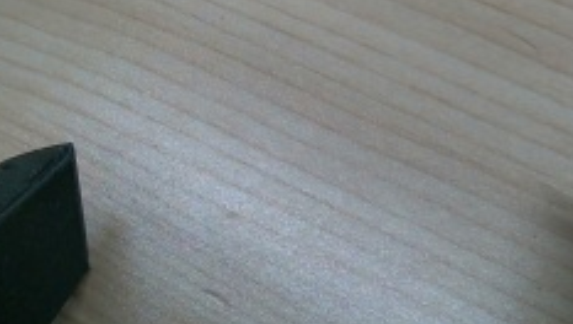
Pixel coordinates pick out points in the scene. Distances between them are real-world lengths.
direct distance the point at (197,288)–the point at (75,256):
2.2 centimetres
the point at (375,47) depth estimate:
11.5 centimetres
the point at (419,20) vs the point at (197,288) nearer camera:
the point at (197,288)
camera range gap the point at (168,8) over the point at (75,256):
3.4 centimetres
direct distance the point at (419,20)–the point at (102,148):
7.3 centimetres
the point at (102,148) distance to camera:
10.7 centimetres
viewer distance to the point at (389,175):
10.3 centimetres
